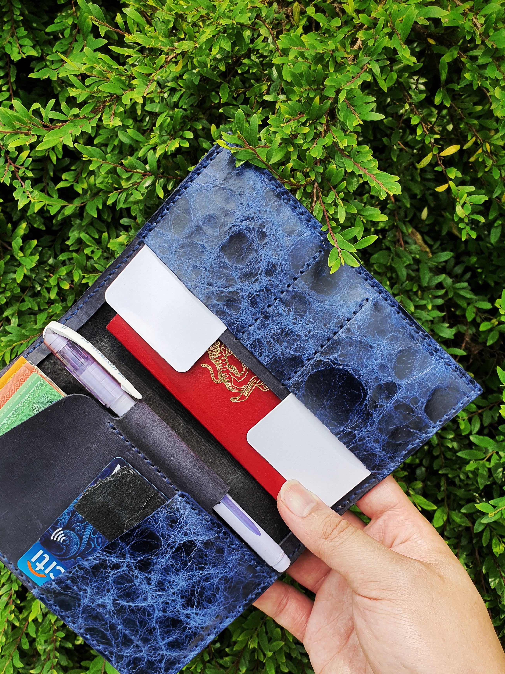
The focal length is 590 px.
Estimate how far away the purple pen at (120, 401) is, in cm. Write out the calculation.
Edge pixels: (47, 324), (289, 565)
True size across the view ≈ 15.2 cm
Size in the image = √((289 - 47)² + (565 - 324)²) = 342 px
Distance = focal length × true size / size in the image = 590 × 15.2 / 342 = 26.2 cm
